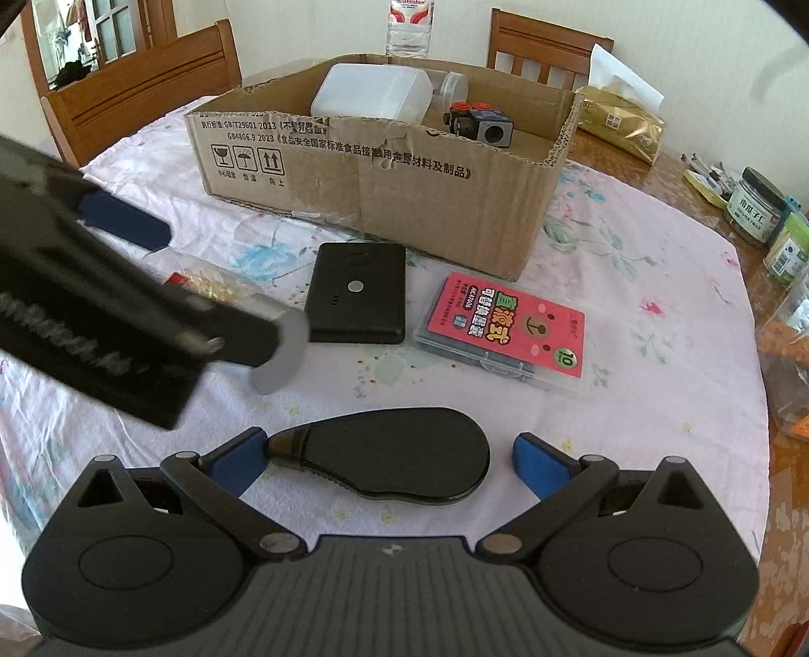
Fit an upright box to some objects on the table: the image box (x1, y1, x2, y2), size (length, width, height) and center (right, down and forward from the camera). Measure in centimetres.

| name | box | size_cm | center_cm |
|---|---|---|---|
| black oval case | [268, 408, 490, 505] | [8.2, 3.5, 1.7] | [-0.9, 4.7, 13.7] |

